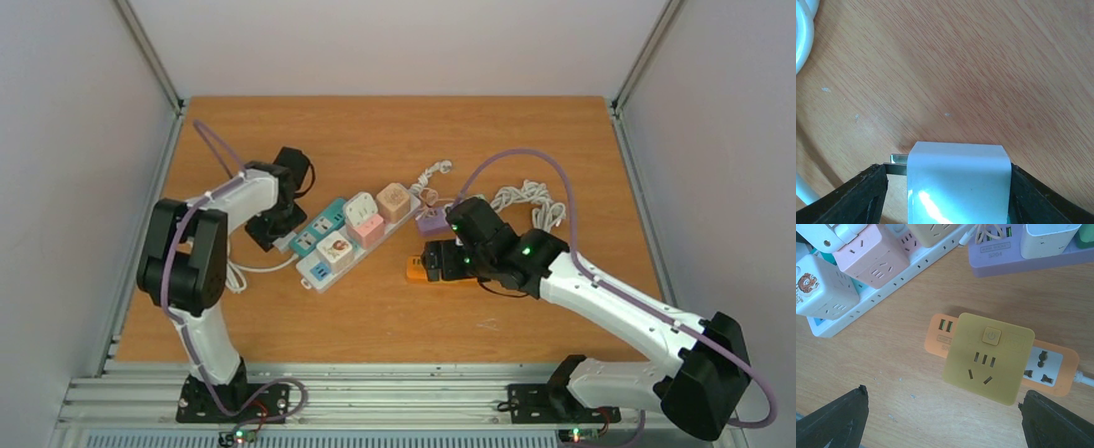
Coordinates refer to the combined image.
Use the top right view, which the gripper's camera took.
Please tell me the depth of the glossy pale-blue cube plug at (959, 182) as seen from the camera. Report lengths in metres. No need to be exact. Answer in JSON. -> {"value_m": 0.08}
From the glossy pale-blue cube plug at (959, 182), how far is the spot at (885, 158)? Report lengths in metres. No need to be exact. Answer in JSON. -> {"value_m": 0.06}
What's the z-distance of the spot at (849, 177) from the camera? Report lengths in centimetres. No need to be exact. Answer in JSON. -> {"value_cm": 12}
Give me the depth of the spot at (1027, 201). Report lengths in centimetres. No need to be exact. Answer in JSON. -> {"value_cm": 7}
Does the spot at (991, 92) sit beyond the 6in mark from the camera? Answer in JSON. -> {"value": false}
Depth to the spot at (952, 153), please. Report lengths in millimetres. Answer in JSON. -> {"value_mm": 93}
